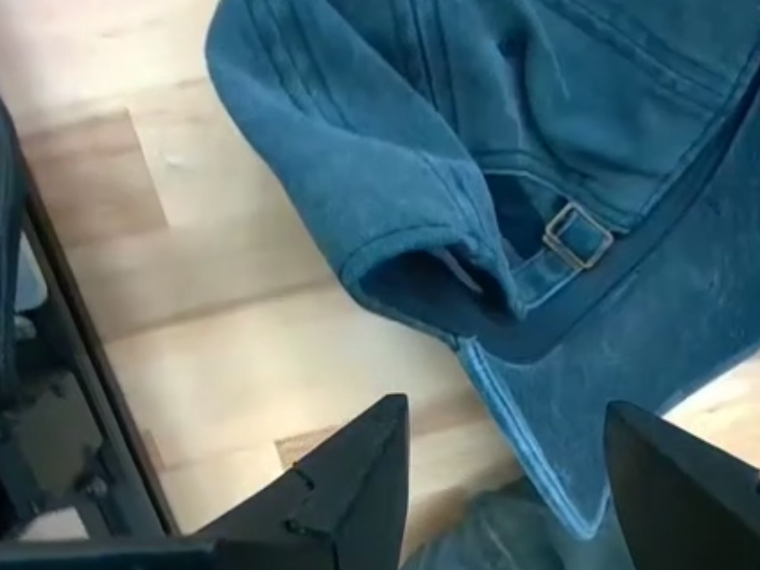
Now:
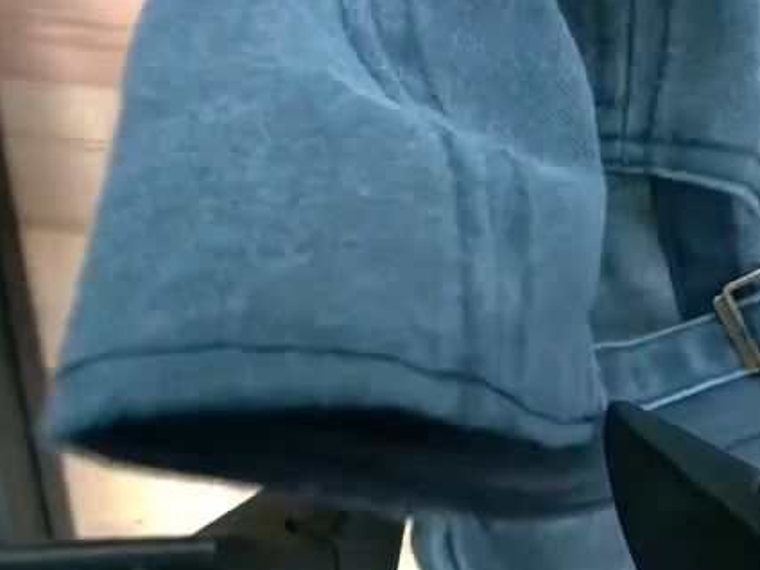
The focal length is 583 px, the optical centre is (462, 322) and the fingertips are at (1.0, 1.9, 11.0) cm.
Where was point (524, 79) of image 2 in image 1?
[415, 129]
